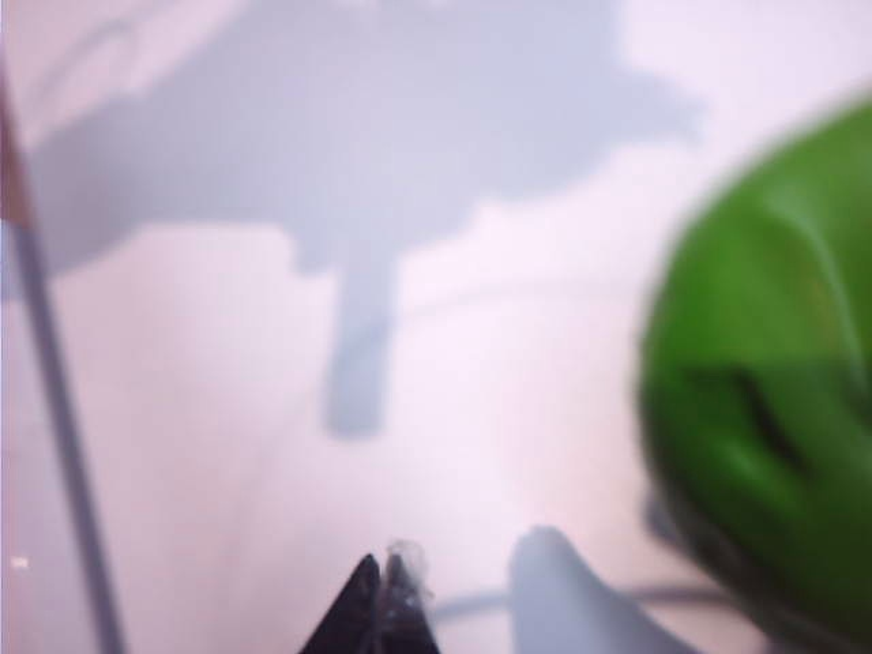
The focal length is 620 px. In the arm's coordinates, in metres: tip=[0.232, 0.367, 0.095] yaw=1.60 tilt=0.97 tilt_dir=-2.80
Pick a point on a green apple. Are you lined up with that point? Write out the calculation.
Green apple: pixel (769, 463)
Where the gripper would land if lowered vertically: (509, 563)
Error right in the image ≈ 0.054 m
Error up in the image ≈ 0.012 m
Image right, in the arm's axes = (cos(yaw), sin(yaw)) = (cos(1.60), sin(1.60)) = (-0.029, 1.000)
Image up, in the arm's axes = (-sin(yaw), cos(yaw)) = (-1.000, -0.029)
Move = error right × image right + error up × image up = 0.054 × (-0.029, 1.000) + 0.012 × (-1.000, -0.029) = (-0.014, 0.054) m
New position = tip + move = (0.232, 0.367) + (-0.014, 0.054) = (0.218, 0.421) m
Distance to move = √((-0.014)² + 0.054²) = 0.056 m
Lined up (within 0.02 m)? 0.056 ≥ 0.02, so no
